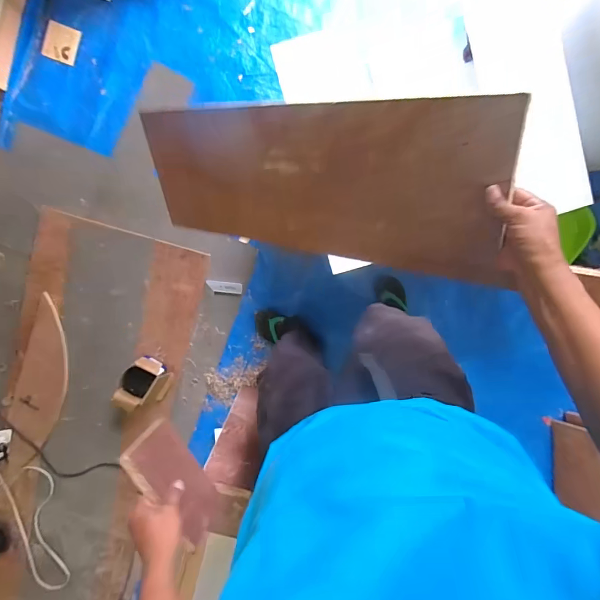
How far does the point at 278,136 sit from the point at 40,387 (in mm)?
1354

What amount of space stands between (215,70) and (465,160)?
1082 millimetres

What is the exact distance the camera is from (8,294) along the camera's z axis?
1.377 metres

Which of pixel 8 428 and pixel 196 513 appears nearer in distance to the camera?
pixel 196 513

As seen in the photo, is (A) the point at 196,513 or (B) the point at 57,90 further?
(B) the point at 57,90

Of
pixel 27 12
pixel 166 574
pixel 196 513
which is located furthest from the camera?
pixel 27 12

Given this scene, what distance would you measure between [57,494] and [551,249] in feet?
5.948

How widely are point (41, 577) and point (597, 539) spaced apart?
2.087 meters

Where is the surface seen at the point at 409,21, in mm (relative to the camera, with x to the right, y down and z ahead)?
(266, -674, 910)

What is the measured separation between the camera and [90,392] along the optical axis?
1.397 m

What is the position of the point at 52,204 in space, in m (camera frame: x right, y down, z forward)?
(-0.866, -0.333, 1.313)

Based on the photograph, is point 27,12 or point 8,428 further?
point 8,428

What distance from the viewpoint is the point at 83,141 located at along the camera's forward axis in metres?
1.296

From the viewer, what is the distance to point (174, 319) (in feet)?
4.506

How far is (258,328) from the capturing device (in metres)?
1.409

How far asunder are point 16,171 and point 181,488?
1267 mm

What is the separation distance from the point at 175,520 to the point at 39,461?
1187mm

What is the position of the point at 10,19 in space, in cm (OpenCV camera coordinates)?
(-89.7, -87.0, 116.4)

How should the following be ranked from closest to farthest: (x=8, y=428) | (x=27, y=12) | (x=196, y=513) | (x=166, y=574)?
(x=166, y=574) → (x=196, y=513) → (x=27, y=12) → (x=8, y=428)

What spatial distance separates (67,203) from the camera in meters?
1.326

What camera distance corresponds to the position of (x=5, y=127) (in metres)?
1.275

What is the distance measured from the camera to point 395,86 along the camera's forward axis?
86.2 cm

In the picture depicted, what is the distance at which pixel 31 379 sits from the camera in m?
1.389
